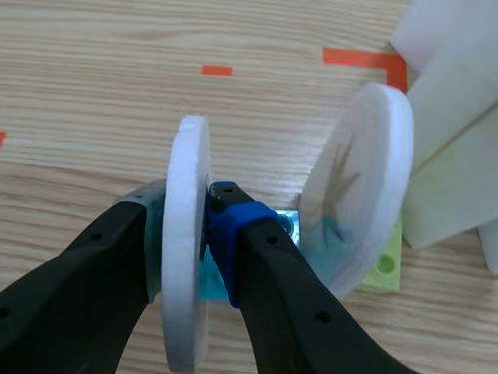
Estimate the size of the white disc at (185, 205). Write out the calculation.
Physical size ≈ 6.1 cm
Edge pixels: (182, 371), (188, 115)
Apparent size = sqrt((188 - 182)^2 + (371 - 115)^2) = 256 px
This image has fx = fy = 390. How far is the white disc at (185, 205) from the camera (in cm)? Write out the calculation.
Distance = focal length * physical size / apparent size = 390 * 6.1 / 256 = 9.3 cm
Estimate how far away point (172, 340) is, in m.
0.084
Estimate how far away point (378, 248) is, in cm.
9.4
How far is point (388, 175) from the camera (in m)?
0.086
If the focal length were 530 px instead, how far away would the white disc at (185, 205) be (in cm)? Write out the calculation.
Distance = focal length * physical size / apparent size = 530 * 6.1 / 256 = 12.6 cm
